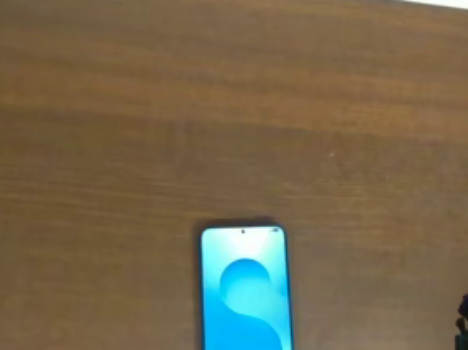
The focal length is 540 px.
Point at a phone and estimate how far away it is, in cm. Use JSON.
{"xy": [248, 331], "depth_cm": 43.9}
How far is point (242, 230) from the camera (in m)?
0.458
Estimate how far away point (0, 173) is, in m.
0.447
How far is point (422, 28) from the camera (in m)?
0.554
